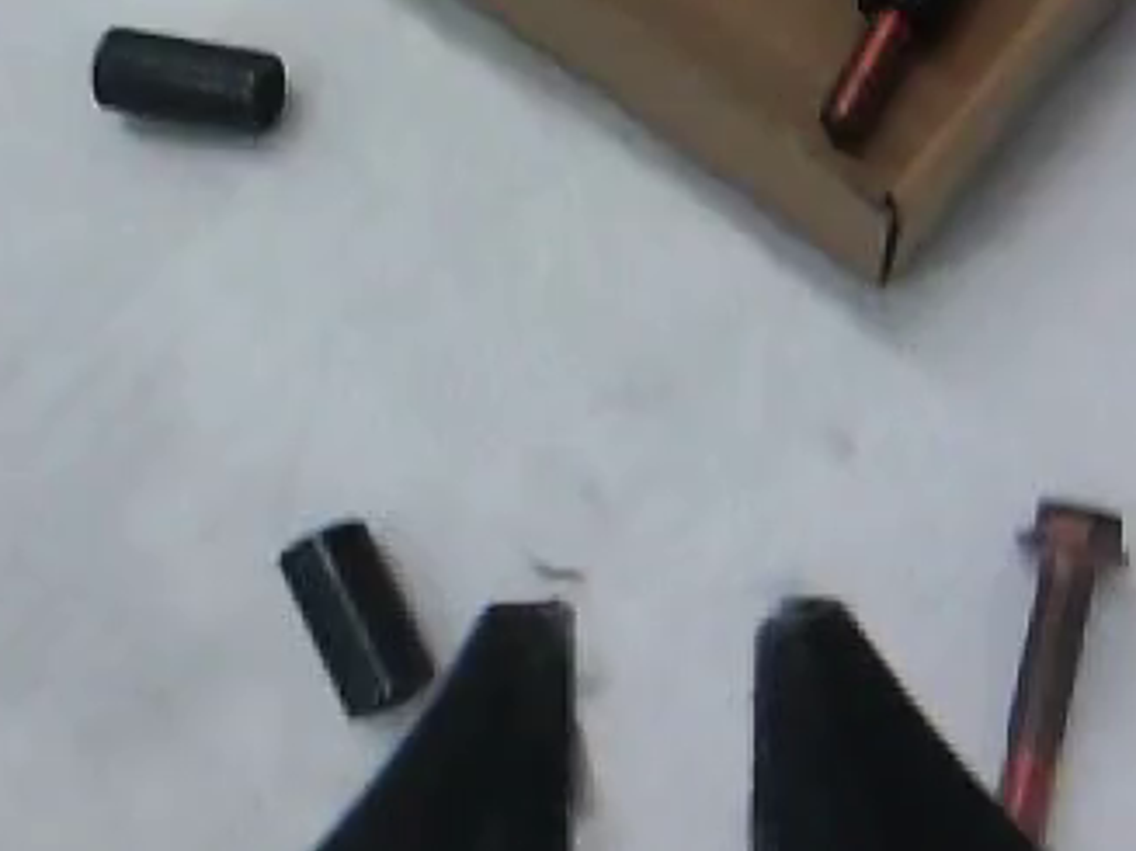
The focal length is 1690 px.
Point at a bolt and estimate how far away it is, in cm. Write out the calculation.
Location: (1057, 658)
Edges: (1048, 829), (1075, 503)
Size in the image = √((1075 - 1048)² + (829 - 503)²) = 327 px
Real size ≈ 5.6 cm
Depth = focal length · real size / size in the image = 1690 · 5.6 / 327 = 28.9 cm
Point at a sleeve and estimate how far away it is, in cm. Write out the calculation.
Location: (356, 613)
Edges: (318, 528), (399, 705)
Size in the image = √((399 - 318)² + (705 - 528)²) = 195 px
Real size ≈ 3.4 cm
Depth = focal length · real size / size in the image = 1690 · 3.4 / 195 = 29.5 cm
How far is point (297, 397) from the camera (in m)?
0.317
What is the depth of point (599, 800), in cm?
29.6
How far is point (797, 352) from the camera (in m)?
0.313
